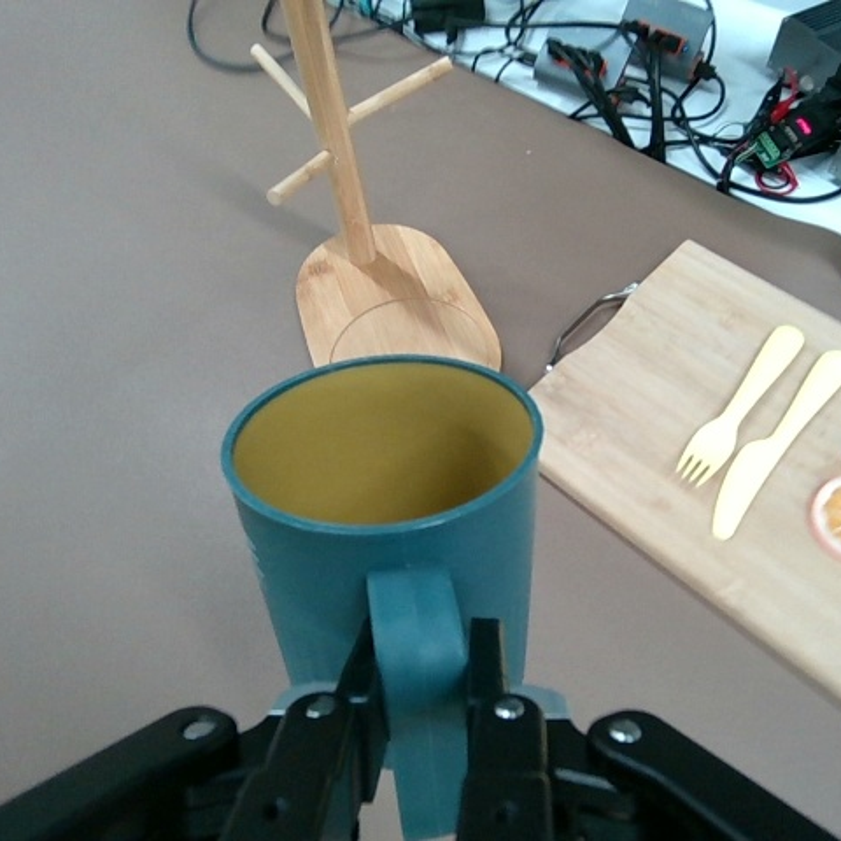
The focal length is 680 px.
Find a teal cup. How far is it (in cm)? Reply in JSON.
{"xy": [381, 472], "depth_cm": 21.2}
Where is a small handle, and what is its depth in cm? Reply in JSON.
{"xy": [780, 349], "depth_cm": 48.3}
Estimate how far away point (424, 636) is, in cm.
13.4
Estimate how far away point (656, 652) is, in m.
0.40
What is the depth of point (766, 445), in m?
0.45
